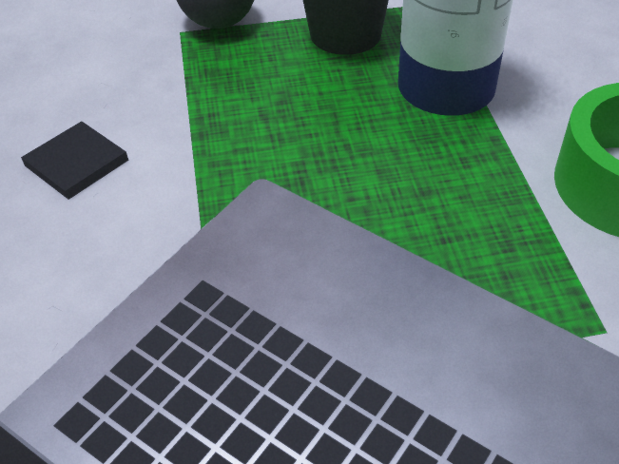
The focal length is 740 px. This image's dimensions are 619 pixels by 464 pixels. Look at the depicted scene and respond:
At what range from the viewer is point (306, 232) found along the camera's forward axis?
0.456 m

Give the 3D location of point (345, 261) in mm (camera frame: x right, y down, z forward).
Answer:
(22, 18, 439)

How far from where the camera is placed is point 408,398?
0.377 metres

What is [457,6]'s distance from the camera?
18.74 inches

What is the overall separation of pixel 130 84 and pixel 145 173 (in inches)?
4.09

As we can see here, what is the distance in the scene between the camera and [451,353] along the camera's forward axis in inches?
15.51

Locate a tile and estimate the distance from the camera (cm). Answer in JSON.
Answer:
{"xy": [74, 159], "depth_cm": 51.3}

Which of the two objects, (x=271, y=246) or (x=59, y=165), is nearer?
(x=271, y=246)

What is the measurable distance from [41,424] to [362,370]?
164mm

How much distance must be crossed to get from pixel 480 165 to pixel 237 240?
0.179 m

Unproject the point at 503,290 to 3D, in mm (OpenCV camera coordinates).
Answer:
(116, 35, 435)

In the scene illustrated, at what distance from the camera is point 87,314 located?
436mm

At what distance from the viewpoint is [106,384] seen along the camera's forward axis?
1.277 ft

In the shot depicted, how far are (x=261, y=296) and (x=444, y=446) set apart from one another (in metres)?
0.133

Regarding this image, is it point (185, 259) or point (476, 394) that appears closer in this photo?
point (476, 394)

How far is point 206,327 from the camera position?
0.411 m

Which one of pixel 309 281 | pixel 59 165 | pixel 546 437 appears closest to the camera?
pixel 546 437

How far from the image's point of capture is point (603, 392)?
37.5 centimetres
